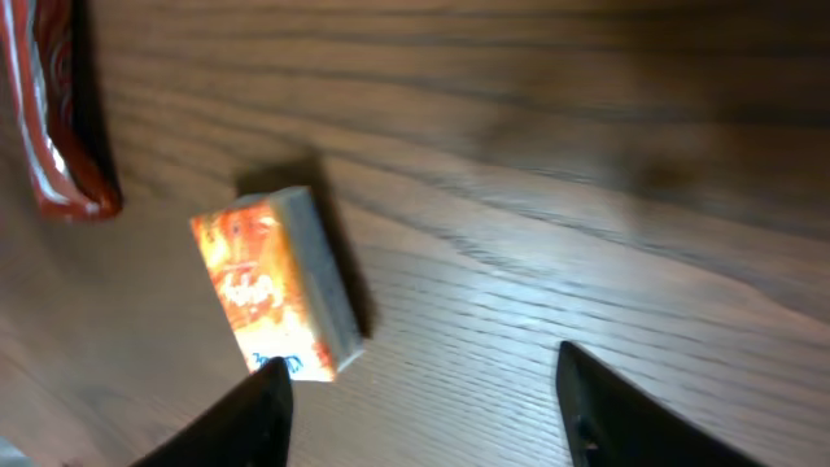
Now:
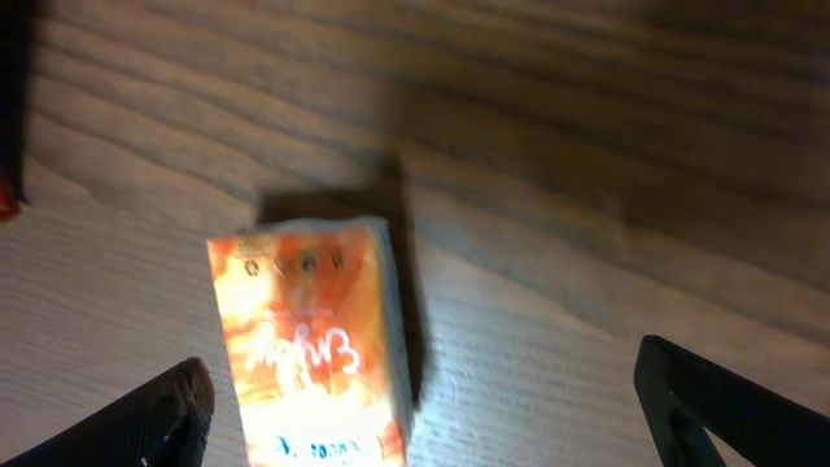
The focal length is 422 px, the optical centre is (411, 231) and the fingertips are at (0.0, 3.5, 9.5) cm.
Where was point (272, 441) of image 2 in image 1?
[253, 356]
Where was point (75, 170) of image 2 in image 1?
[140, 177]
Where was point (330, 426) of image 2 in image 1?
[279, 345]
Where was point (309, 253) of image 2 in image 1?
[236, 222]
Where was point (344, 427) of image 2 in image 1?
[287, 346]
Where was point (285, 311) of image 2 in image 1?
[234, 265]
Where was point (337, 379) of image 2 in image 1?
[273, 312]
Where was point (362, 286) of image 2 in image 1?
[271, 242]
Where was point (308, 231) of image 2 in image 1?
[239, 205]
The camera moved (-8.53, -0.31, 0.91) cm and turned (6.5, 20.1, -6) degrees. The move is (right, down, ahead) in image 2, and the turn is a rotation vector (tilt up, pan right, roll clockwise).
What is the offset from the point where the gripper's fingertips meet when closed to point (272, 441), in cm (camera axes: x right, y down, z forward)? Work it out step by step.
In image 1: (253, 356)
Lens distortion: small
Corrected for the turn = (253, 356) rotated by (-6.5, -20.1, 6) degrees = (15, 417)
Disparity in x = 15 - 272 = -257 px
Pixels from centre = 15 - 411 = -396 px
Depth = (focal length · move right - pixels from centre · move ahead) / disparity = (422 · (-8.53) - (-396) · 0.91) / (-257) = (-3599.66 - (-360.36)) / (-257) = -3239.3 / (-257) = 12.6 cm
Right of the camera = (x - centre x) · depth / focal length = (272 - 411) · 12.6 / 422 = -4.2 cm
Down from the camera = (y - centre y) · depth / focal length = (441 - 231) · 12.6 / 422 = 6.3 cm
Offset = (right, down, depth) - fingertips = (-4.2, 6.3, 12.6) - (0.0, 3.5, 9.5) = (-4.2, 2.8, 3.1) cm
Between the fingers? no
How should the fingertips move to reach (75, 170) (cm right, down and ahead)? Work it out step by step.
In image 1: (140, 177)
Lens distortion: small
Corrected for the turn = (140, 177) rotated by (-6.5, -20.1, 6) degrees = (-128, 166)
Disparity in x = -128 - 75 = -203 px
Pixels from centre = -128 - 411 = -539 px
Depth = (focal length · move right - pixels from centre · move ahead) / disparity = (422 · (-8.53) - (-539) · 0.91) / (-203) = (-3599.66 - (-490.49)) / (-203) = -3109.17 / (-203) = 15.3 cm
Right of the camera = (x - centre x) · depth / focal length = (75 - 411) · 15.3 / 422 = -12.2 cm
Down from the camera = (y - centre y) · depth / focal length = (170 - 231) · 15.3 / 422 = -2.2 cm
Offset = (right, down, depth) - fingertips = (-12.2, -2.2, 15.3) - (0.0, 3.5, 9.5) = (-12.2, -5.7, 5.8) cm
Between the fingers? no
